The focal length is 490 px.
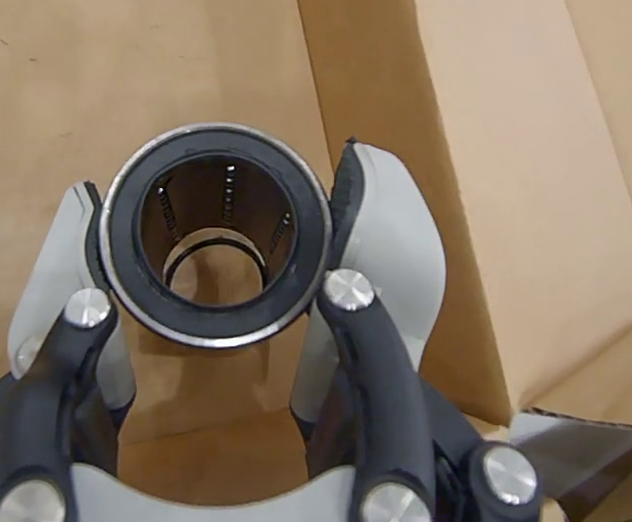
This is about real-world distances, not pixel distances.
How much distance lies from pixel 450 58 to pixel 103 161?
131 millimetres

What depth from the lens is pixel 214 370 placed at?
0.185 metres

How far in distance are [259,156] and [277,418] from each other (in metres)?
0.113

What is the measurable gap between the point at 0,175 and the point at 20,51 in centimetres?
5.1

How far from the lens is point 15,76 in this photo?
0.165 m

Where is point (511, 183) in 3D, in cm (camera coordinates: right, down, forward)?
(6.5, -2.7, 17.4)

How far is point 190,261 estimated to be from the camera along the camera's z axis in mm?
183

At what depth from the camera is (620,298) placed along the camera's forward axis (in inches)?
10.17

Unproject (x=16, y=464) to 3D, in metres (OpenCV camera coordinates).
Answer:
(-0.040, 0.027, 0.063)

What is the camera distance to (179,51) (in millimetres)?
189

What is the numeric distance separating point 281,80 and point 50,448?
0.574 ft

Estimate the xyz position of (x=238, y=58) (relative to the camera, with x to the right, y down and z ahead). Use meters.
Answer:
(-0.034, -0.086, 0.198)

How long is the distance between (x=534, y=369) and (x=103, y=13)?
0.664 ft

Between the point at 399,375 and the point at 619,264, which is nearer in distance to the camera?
the point at 399,375

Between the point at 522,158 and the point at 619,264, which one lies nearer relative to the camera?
the point at 522,158

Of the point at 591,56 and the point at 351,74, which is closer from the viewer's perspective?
the point at 351,74

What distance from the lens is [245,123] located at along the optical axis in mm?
197

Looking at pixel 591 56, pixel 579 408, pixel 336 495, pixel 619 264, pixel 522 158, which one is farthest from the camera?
pixel 591 56

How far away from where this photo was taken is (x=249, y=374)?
0.190m

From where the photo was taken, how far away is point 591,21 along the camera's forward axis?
30.6cm

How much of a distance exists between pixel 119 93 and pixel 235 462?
0.458 feet

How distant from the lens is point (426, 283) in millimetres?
104

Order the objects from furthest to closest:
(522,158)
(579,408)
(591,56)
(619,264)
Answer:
1. (591,56)
2. (619,264)
3. (522,158)
4. (579,408)
